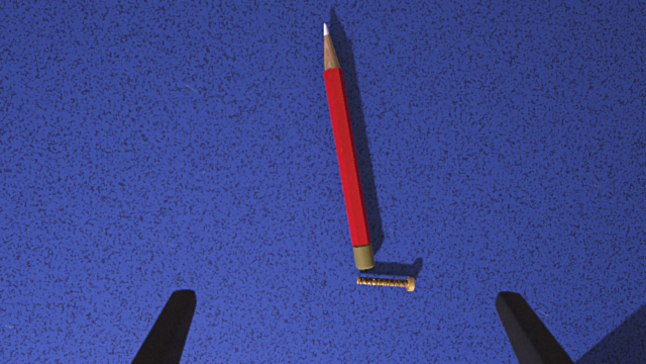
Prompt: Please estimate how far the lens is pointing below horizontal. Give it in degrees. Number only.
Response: 85

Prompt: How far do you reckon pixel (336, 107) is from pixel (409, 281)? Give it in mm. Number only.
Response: 97

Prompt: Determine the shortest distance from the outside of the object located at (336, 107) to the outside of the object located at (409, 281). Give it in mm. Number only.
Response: 4

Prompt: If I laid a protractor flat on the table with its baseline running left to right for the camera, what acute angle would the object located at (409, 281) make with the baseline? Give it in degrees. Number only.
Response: 5

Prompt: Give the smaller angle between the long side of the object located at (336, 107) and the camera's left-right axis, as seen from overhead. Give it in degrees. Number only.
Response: 80

